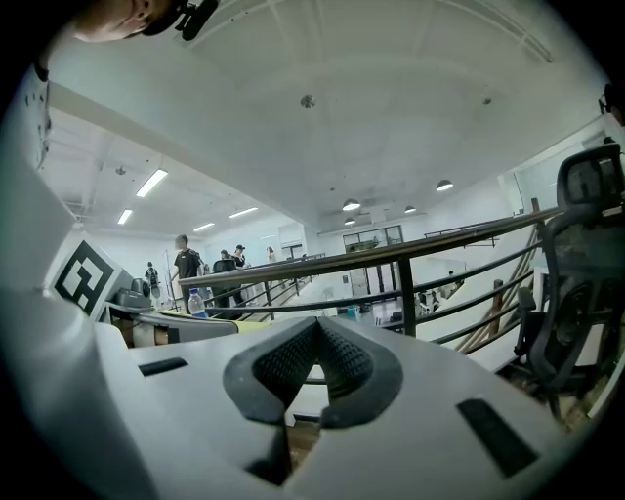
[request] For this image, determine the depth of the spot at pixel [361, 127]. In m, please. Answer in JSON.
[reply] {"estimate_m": 2.56}
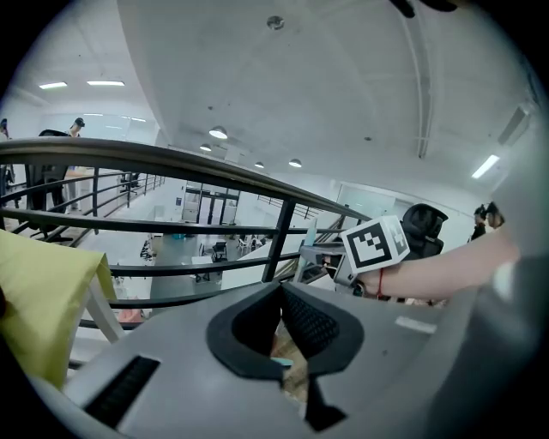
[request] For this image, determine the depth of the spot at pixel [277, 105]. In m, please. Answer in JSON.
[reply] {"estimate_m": 2.84}
